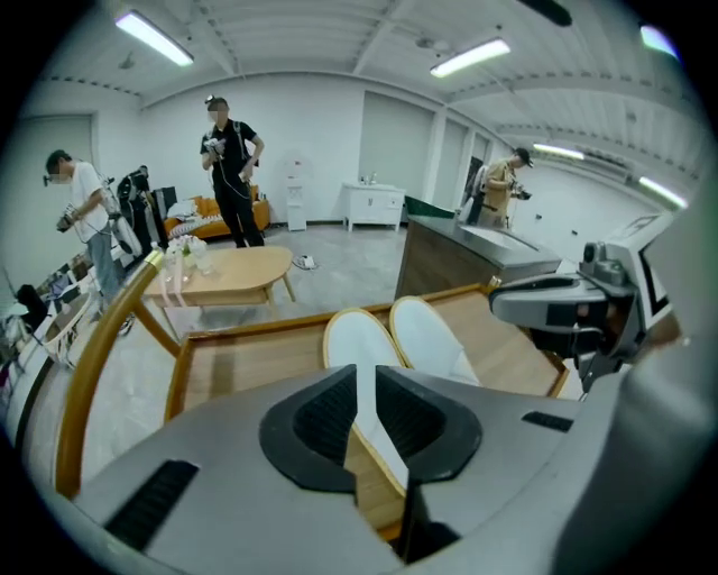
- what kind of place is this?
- it's a big white-walled indoor room set up with home-style furniture, with a few people standing around.
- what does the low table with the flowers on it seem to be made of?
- light-coloured wood
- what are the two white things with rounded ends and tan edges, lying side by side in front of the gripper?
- a pair of slippers or shoe soles, by the look of it
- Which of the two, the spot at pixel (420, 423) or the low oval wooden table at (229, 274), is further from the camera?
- the low oval wooden table at (229, 274)
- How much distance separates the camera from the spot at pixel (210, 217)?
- around 199.9 centimeters
